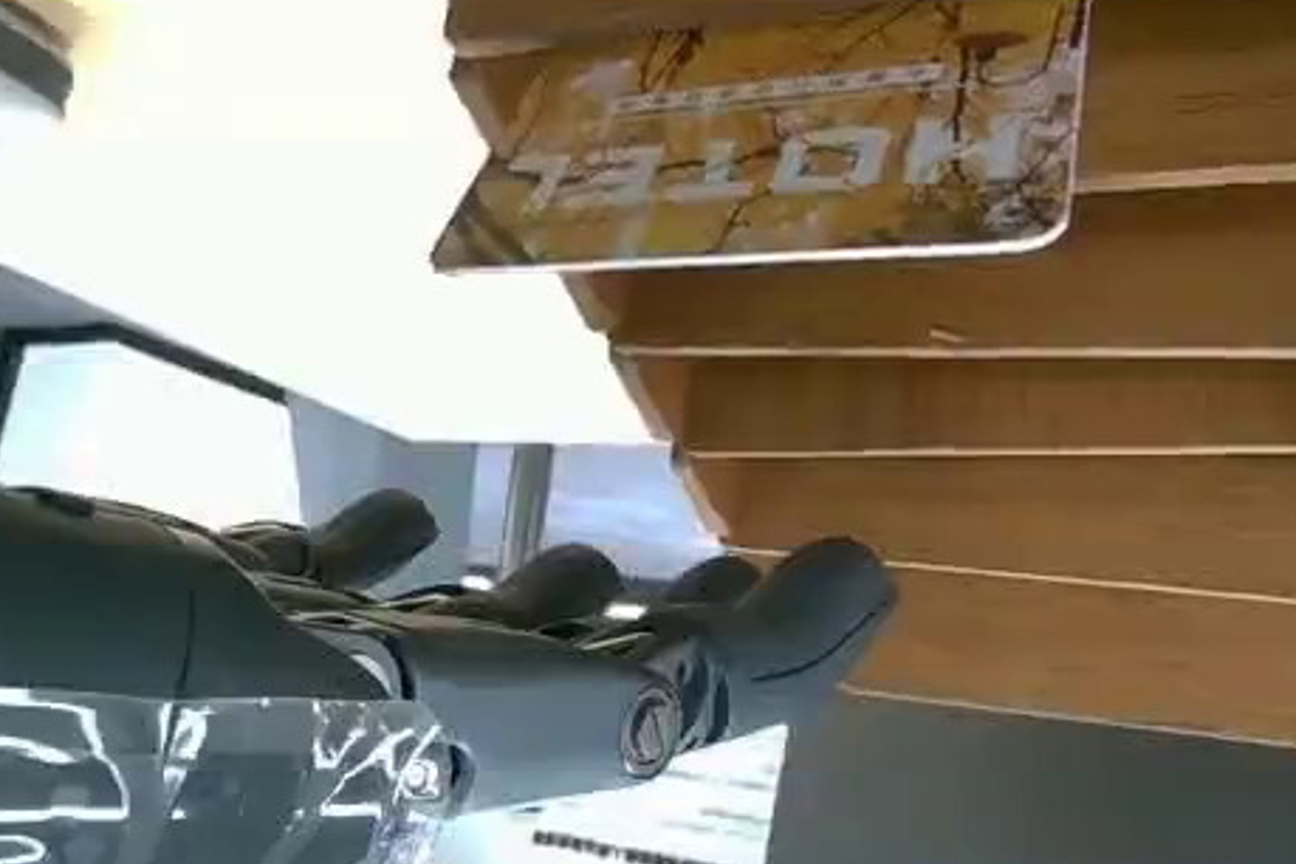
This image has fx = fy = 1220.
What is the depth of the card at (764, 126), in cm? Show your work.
Real span ≈ 5.2 cm
Endpoints: (493, 138), (1076, 113)
Span in pixels = √((1076 - 493)² + (138 - 113)²) = 584 px
Distance = focal length · real span / span in pixels = 1220 · 5.2 / 584 = 10.9 cm
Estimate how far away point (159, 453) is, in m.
3.598
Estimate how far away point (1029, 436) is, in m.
0.155
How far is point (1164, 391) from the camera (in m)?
0.149
